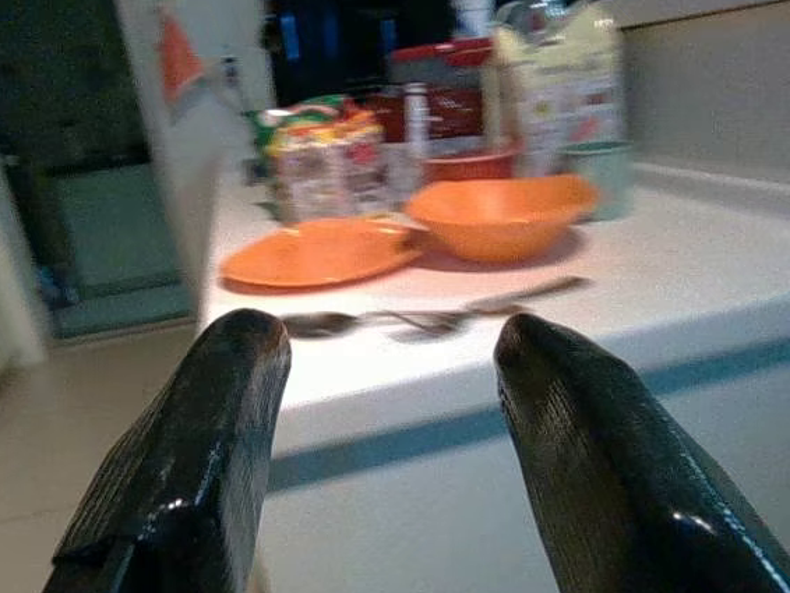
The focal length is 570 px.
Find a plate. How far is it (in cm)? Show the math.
Position in the image: (282, 260)
Endpoints: (221, 266), (418, 238)
Size in the image = sqrt((418 - 221)^2 + (266 - 238)^2) = 199 px
Physical size: about 22.5 cm
Depth = focal length * physical size / size in the image = 570 * 22.5 / 199 = 64.4 cm
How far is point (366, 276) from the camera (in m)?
0.56
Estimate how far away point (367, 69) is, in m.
0.88
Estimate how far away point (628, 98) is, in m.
0.74
